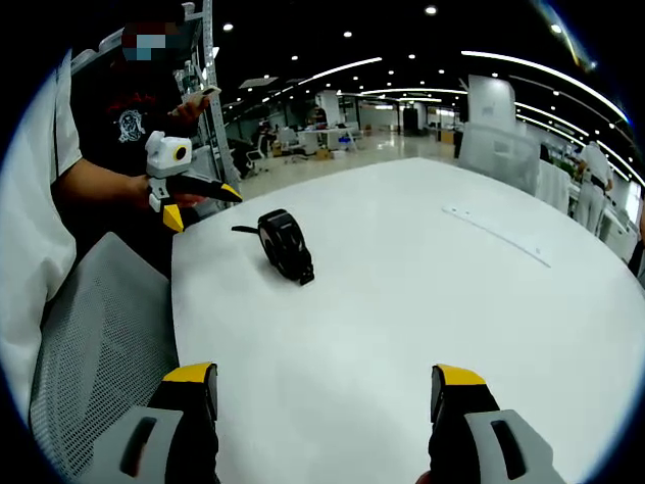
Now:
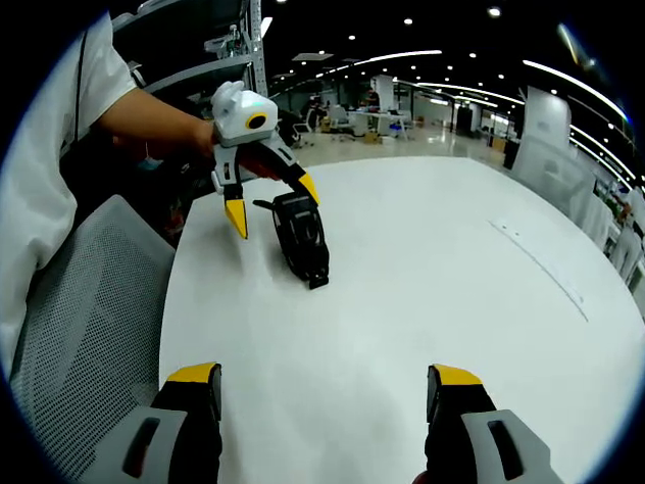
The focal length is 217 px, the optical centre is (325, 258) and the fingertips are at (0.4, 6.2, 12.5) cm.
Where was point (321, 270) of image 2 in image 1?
[307, 268]
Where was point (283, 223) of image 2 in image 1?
[270, 235]
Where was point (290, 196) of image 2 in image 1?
[273, 214]
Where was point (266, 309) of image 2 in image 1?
[262, 310]
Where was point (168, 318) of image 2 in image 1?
[178, 333]
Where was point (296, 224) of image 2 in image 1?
[282, 233]
